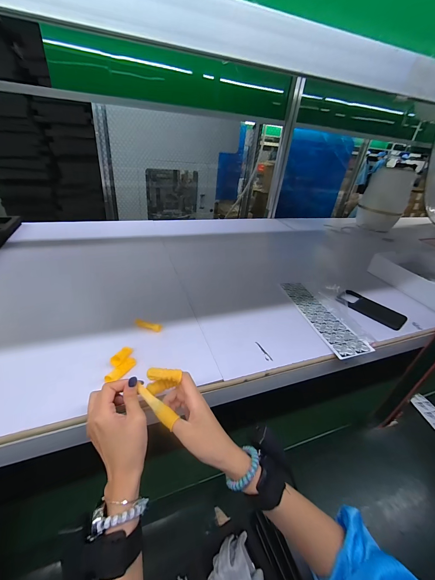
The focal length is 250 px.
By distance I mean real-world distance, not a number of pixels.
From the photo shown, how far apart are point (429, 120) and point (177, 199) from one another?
5.961ft

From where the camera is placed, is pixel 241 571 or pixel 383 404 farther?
pixel 383 404

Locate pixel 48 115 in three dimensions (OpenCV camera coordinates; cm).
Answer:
(-106.9, -110.2, 156.5)

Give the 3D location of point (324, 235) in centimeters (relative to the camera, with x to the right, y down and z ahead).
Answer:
(59.9, -30.4, 139.0)

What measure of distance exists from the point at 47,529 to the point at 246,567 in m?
0.442

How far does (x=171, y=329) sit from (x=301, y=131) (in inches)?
75.67

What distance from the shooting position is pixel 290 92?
109.3 cm

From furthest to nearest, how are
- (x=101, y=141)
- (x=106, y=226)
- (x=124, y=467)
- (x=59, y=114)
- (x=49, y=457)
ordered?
(x=59, y=114) → (x=101, y=141) → (x=106, y=226) → (x=49, y=457) → (x=124, y=467)

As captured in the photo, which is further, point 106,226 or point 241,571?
point 106,226

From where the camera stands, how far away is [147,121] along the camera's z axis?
161.4 cm

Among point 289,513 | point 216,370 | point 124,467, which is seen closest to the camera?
point 124,467

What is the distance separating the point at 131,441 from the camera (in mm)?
300

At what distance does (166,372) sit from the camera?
338mm

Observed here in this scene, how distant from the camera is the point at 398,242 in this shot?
136.8 centimetres

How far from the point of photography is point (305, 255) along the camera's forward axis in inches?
52.64

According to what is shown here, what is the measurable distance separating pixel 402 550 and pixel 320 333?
25.55 inches

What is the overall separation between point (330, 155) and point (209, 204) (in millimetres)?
954

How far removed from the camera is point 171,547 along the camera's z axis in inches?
20.35

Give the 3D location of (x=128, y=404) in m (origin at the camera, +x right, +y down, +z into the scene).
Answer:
(-0.117, 0.150, 0.324)

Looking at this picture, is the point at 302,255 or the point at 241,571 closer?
the point at 241,571

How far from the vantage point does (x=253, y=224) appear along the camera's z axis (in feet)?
4.458

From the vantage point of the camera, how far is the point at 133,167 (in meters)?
1.741

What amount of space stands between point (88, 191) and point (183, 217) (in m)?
0.762
